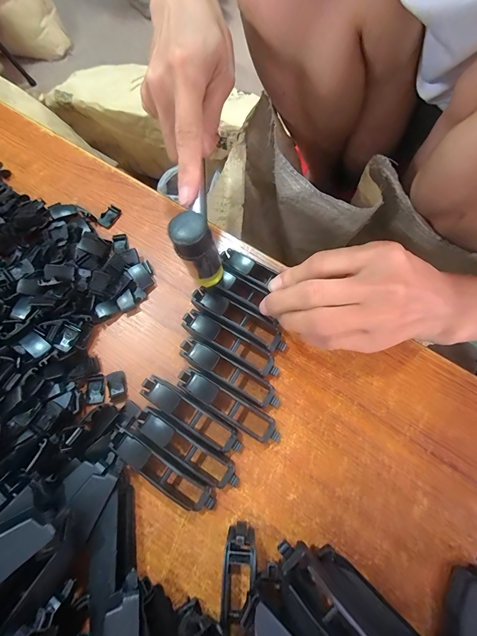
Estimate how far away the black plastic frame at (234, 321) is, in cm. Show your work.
Edges: (194, 291), (285, 345)
Real size ≈ 7.8 cm
Size in the image = √((285 - 194)² + (345 - 291)²) = 106 px
Focal length ≈ 300 px
Distance from the camera = focal length × real size / size in the image = 300 × 7.8 / 106 = 22.1 cm
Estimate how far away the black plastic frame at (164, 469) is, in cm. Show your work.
Edges: (116, 437), (211, 508)
Real size ≈ 7.6 cm
Size in the image = √((211 - 116)² + (508 - 437)²) = 119 px
Distance from the camera = focal length × real size / size in the image = 300 × 7.6 / 119 = 19.2 cm
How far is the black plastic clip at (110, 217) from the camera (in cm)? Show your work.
Edges: (118, 207), (101, 226)
Real size ≈ 2.2 cm
Size in the image = √((118 - 101)² + (226 - 207)²) = 25 px
Distance from the camera = focal length × real size / size in the image = 300 × 2.2 / 25 = 26.4 cm
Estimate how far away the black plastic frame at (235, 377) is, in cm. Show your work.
Edges: (181, 345), (279, 404)
Real size ≈ 8.0 cm
Size in the image = √((279 - 181)² + (404 - 345)²) = 114 px
Distance from the camera = focal length × real size / size in the image = 300 × 8.0 / 114 = 21.1 cm
